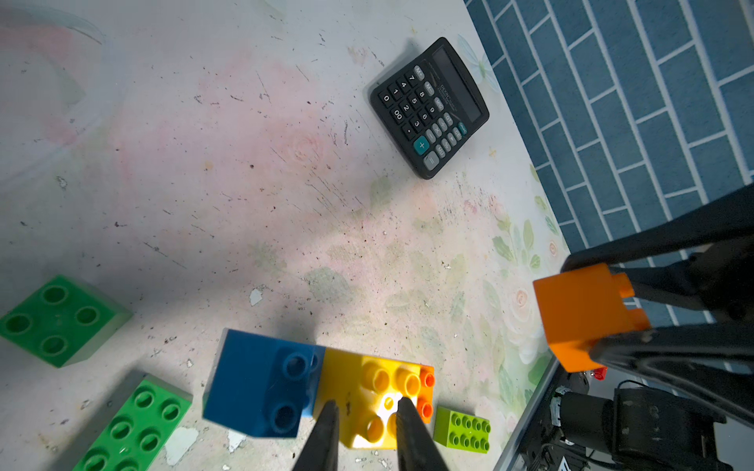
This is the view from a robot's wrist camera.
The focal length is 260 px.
Q1. If we want the gripper closer to the black calculator, do we nudge it right or left?
A1. right

Q2. Is the gripper situated to the left of the green square brick at (462, 432)? Return a boolean.
A2. true

Q3. The green square brick at (462, 432) is where the yellow block at (365, 381) needs to go. Does it have to move closer to the camera or farther from the camera?
A3. farther

Q4. Quick one: is the black calculator closer to the lens than the yellow block at (365, 381), or farther?
A4. farther

Q5. In image coordinates, must the black calculator move up or down to reach the yellow block at (365, 381)?
A5. down

Q6. Which way, up or down in the image, would the black calculator have to slide to end up at the green square brick at (462, 432)?
A6. down

